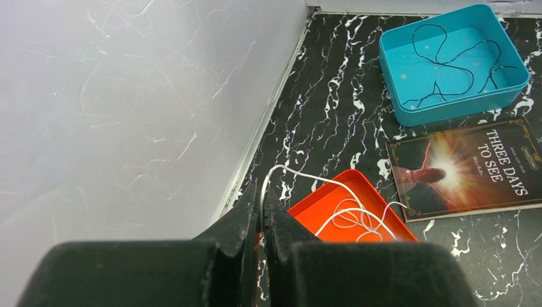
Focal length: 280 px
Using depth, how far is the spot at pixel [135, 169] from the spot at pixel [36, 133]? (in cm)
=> 13.6 centimeters.
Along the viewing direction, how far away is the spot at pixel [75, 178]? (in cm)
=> 33.3 centimeters.
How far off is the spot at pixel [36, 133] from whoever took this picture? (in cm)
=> 28.6 centimeters.
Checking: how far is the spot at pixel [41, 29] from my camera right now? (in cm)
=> 26.6 centimeters.
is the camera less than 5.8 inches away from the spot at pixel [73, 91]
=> No.
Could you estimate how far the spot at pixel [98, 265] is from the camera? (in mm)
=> 32 millimeters.
